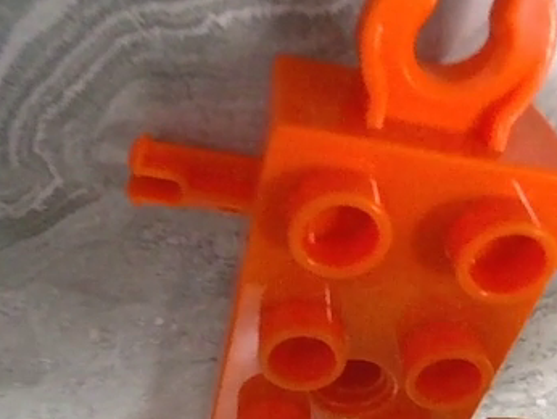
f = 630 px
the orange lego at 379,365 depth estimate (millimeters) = 73
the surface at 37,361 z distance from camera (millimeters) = 99
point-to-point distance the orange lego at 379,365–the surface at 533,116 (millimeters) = 33
